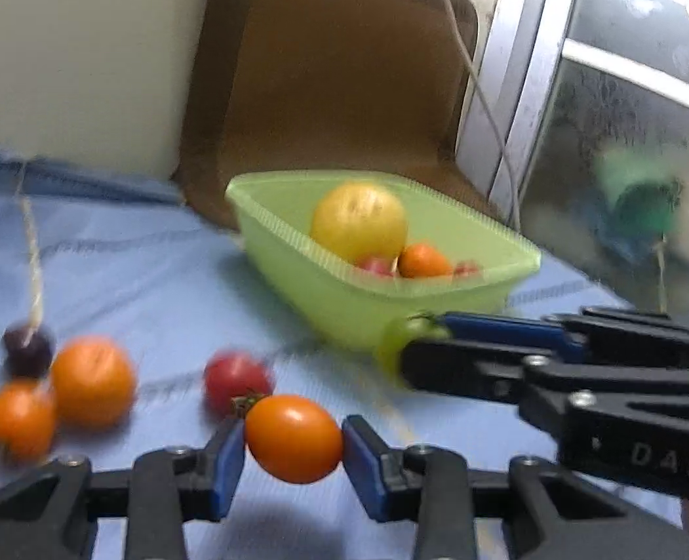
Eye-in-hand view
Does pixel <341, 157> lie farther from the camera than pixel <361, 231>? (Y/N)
Y
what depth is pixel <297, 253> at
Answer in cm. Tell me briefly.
Close to 25.3 centimetres.
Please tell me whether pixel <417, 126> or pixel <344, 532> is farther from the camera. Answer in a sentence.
Pixel <417, 126> sits farther back.
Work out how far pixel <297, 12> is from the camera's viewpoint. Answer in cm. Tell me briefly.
Estimated at 42.0 centimetres.
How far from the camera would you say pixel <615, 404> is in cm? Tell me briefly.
Close to 10.7 centimetres.
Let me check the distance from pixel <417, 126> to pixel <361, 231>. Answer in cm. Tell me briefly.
Looks like 34.2 centimetres.
